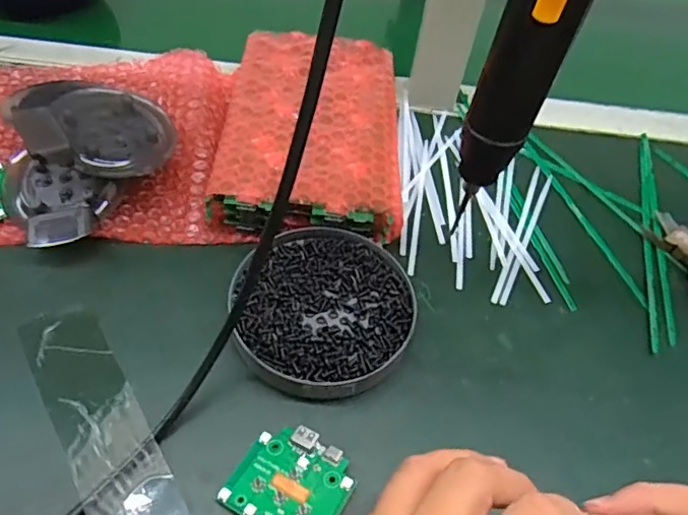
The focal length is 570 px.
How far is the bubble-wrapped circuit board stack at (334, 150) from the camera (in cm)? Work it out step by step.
Endpoints: (304, 33), (304, 224)
Actual span ≈ 15.2 cm
Span in pixels = 224 - 33 = 191 px
Distance = focal length × actual span / span in pixels = 570 × 15.2 / 191 = 45.4 cm
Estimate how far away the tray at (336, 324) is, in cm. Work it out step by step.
Endpoints: (362, 235), (291, 396)
Actual span ≈ 11.0 cm
Span in pixels = √((362 - 291)² + (396 - 235)²) = 176 px
Distance = focal length × actual span / span in pixels = 570 × 11.0 / 176 = 35.6 cm
